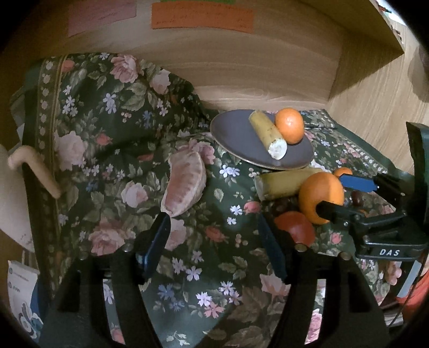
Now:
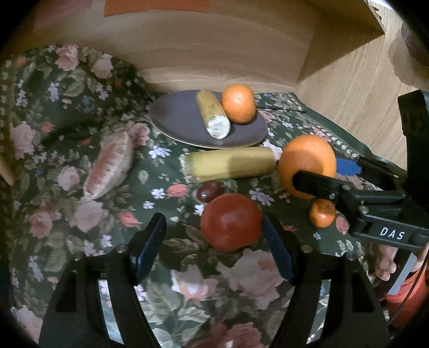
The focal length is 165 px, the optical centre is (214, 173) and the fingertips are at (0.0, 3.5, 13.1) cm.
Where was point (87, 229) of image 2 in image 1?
[172, 247]
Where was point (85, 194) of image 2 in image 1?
[165, 212]
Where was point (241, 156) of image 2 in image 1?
[304, 177]
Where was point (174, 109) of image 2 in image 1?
[232, 129]
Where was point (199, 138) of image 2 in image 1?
[261, 158]
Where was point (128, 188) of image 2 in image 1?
[206, 206]
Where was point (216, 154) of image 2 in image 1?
[286, 175]
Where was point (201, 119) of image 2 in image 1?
[259, 140]
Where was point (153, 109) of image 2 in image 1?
[216, 129]
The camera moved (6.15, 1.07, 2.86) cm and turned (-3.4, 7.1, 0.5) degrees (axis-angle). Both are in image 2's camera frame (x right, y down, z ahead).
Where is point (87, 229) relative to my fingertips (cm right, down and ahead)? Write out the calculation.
In image 1: (172, 247)
Lens distortion: too large to triangulate
Depth ≈ 11.3 cm
Right of the camera ≈ -11.8 cm
Down from the camera ≈ 5.2 cm
Offset = (right, down, depth) − fingertips = (-11.8, 5.2, 11.3) − (0.0, 3.5, 13.1) = (-11.8, 1.7, -1.8) cm
Would closing now pinch that exact spot? no
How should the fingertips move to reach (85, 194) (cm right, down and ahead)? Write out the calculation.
In image 1: (165, 212)
Lens distortion: too large to triangulate
Depth ≈ 13.3 cm
Right of the camera ≈ -13.5 cm
Down from the camera ≈ 2.2 cm
Offset = (right, down, depth) − fingertips = (-13.5, 2.2, 13.3) − (0.0, 3.5, 13.1) = (-13.5, -1.3, 0.2) cm
Would closing now pinch that exact spot? no
